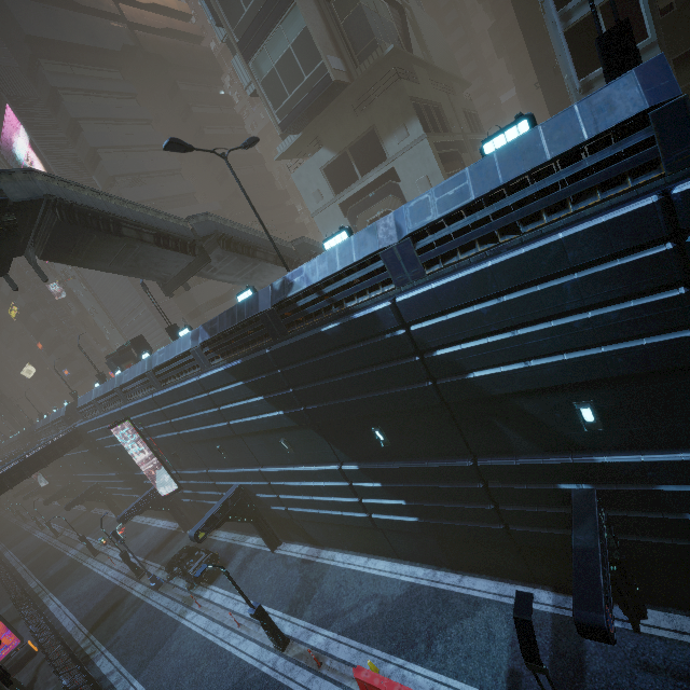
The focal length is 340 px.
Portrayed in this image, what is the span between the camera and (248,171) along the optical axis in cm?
5150

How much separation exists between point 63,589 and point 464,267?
143 feet

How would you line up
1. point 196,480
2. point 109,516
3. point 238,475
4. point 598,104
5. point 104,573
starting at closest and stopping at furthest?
point 598,104
point 238,475
point 196,480
point 104,573
point 109,516

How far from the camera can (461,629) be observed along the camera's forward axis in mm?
12625

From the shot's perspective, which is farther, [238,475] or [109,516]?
[109,516]

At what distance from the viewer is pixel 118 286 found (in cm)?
3906

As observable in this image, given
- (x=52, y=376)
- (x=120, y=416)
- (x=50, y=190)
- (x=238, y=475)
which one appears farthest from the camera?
(x=52, y=376)

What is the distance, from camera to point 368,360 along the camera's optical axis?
37.4ft

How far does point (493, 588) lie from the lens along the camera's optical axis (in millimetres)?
13344

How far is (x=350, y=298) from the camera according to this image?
448 inches

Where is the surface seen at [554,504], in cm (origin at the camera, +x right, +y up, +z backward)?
(634, -481, -1043)

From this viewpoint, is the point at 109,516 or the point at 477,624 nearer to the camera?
the point at 477,624

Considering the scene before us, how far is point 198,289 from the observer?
127 feet

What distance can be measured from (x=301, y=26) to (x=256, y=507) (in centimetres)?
3149

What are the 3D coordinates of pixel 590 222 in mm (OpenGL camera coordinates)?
(4935, 2462, -6941)

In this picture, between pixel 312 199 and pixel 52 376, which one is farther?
pixel 52 376

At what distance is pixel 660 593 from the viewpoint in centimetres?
1032

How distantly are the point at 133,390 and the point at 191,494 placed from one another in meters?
9.01

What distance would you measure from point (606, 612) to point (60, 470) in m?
63.3

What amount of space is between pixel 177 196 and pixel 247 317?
115 ft

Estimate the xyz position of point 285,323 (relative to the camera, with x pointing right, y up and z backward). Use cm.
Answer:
(-228, 80, -1316)

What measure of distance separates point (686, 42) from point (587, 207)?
15860mm

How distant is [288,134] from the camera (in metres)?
27.8
